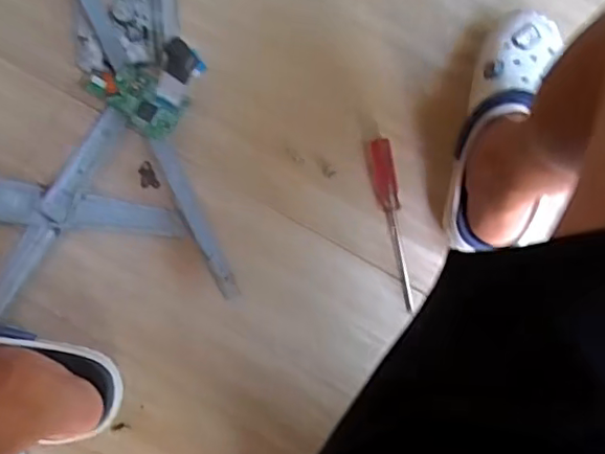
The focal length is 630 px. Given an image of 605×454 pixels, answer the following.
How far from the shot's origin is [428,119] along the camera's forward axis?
696 mm

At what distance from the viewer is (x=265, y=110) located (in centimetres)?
69.6

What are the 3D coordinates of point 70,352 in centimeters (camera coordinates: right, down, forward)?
(-22.0, 11.9, 60.1)

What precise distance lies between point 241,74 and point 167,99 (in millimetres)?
91

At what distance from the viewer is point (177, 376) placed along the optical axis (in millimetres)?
660

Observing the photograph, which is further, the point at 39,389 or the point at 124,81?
the point at 124,81

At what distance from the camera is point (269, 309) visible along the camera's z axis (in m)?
0.66

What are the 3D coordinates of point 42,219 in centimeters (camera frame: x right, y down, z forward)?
(-27.1, -0.8, 66.0)

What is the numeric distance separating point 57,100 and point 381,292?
1.371 ft

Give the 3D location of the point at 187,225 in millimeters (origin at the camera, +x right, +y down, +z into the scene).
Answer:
(-121, -2, 668)

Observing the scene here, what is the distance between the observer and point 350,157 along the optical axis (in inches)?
27.26

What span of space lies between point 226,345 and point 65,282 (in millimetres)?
182

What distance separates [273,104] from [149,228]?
0.19 metres

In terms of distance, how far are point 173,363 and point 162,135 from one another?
24.1 cm

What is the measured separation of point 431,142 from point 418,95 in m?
0.05

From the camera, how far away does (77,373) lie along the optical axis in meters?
0.60

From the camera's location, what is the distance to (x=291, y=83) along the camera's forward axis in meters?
0.70

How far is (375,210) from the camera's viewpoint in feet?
2.25

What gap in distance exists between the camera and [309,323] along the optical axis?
2.181ft

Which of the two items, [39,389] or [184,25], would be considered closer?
[39,389]

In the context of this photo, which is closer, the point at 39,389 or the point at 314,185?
the point at 39,389
